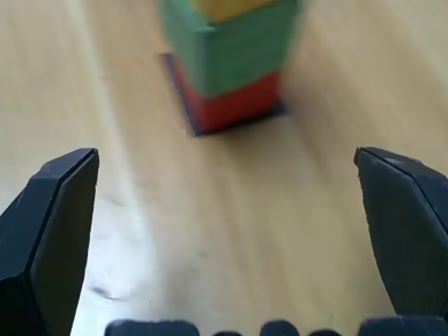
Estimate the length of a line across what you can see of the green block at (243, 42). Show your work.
True size ~ 5.4 cm
Opposite edges: (163, 26), (288, 51)
Apparent size = sqrt((288 - 163)**2 + (51 - 26)**2) = 127 px
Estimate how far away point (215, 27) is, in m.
0.15
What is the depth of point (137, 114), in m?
0.22
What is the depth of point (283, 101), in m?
0.22
